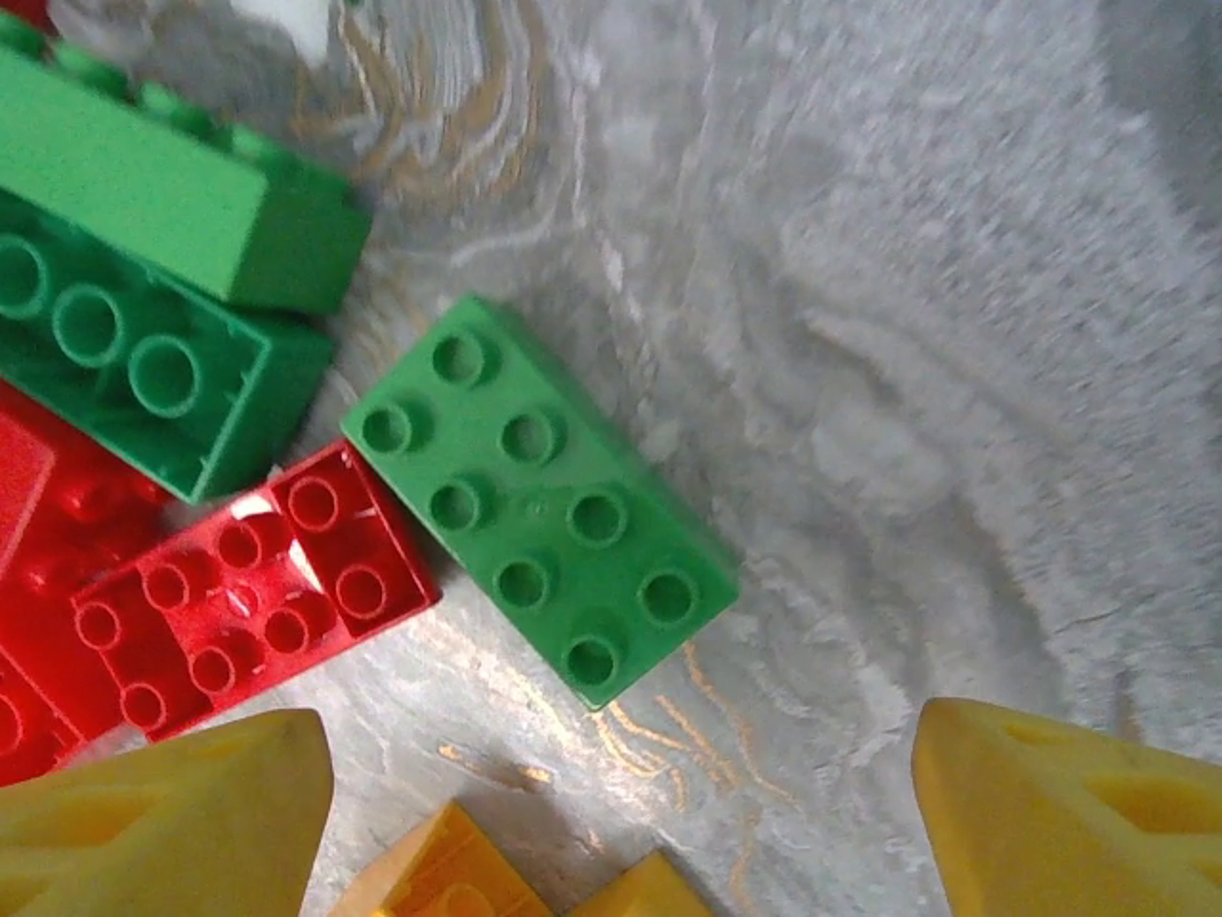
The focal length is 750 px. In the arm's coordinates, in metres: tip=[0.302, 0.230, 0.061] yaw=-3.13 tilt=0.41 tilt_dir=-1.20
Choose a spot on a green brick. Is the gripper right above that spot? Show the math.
Green brick: at (539, 497)
Going straight down, the gripper lands at: (644, 674)
Error right in the picture ≈ -0.016 m
Error up in the picture ≈ 0.028 m
Picture right, in the arm's axes = (cos(yaw), sin(yaw)) = (cos(-3.13), sin(-3.13)) = (-1.000, -0.012)
Picture up, in the arm's axes = (-sin(yaw), cos(yaw)) = (0.012, -1.000)
Move = error right * picture right + error up * picture up = -0.016 * (-1.000, -0.012) + 0.028 * (0.012, -1.000) = (0.016, -0.028) m
Goal = tip + move = (0.302, 0.230) + (0.016, -0.028) = (0.318, 0.202) m
Length of the move = sqrt(0.016^2 + (-0.028)^2) = 0.032 m
Lined up (within 0.02 m)? 0.032 >= 0.02, so no
